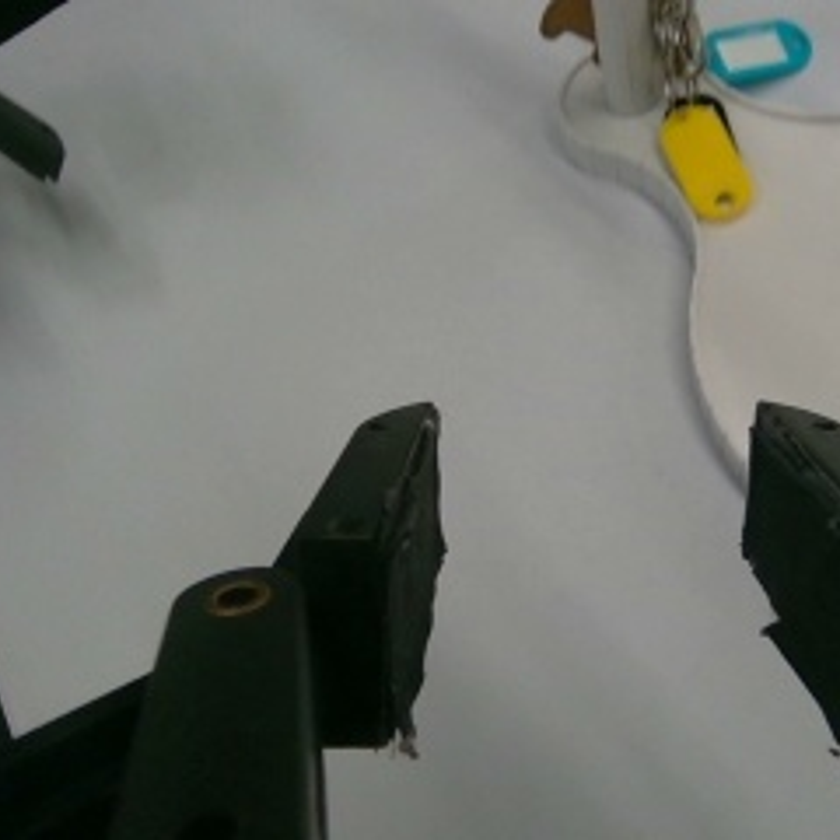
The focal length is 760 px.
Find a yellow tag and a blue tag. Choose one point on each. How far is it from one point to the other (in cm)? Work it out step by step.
Yellow tag: pixel (705, 162), depth ≈ 26.6 cm
Blue tag: pixel (757, 50), depth ≈ 29.2 cm
Offset in the image plane ≈ 5.9 cm
Depth offset = 29.2 - 26.6 = 2.6 cm
Total distance = √(offset in the image plane² + depth offset²) = √(5.9² + 2.6²) = 6.4 cm
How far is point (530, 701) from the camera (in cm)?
22.8
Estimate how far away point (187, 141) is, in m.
0.35
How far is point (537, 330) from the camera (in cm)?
27.5
